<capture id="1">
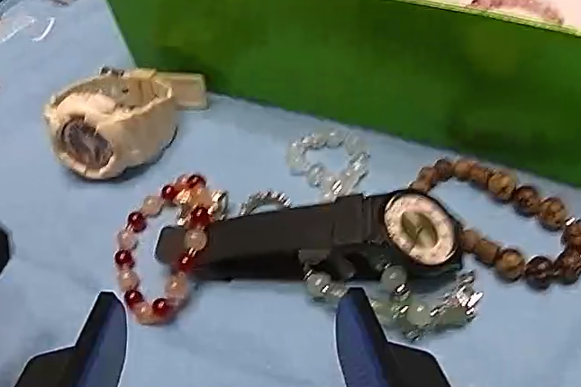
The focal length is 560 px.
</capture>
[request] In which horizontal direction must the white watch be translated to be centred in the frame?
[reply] Right
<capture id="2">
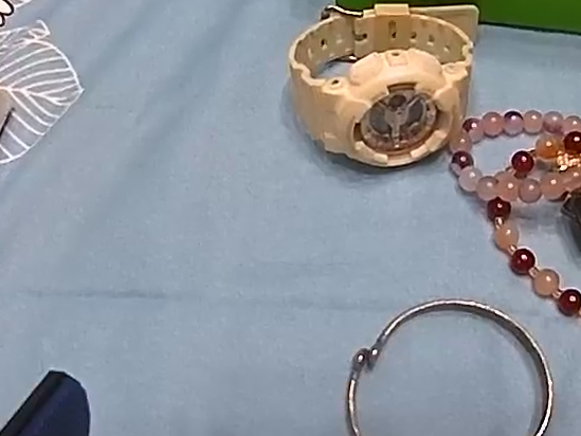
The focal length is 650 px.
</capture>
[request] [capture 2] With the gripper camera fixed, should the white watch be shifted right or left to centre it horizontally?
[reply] Left
